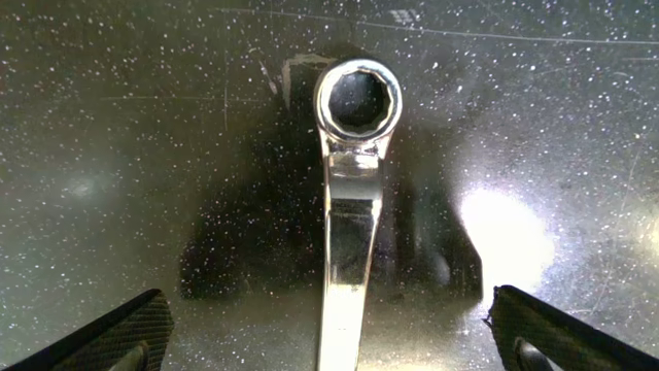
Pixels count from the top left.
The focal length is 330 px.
Need the left-right offset of the shiny steel wrench at (x=348, y=237) wrt the fingertips.
=> right by 6 millimetres
Compute the up-down displacement of the shiny steel wrench at (x=348, y=237) from the gripper's pointing axis in the gripper frame.
=> up by 22 millimetres
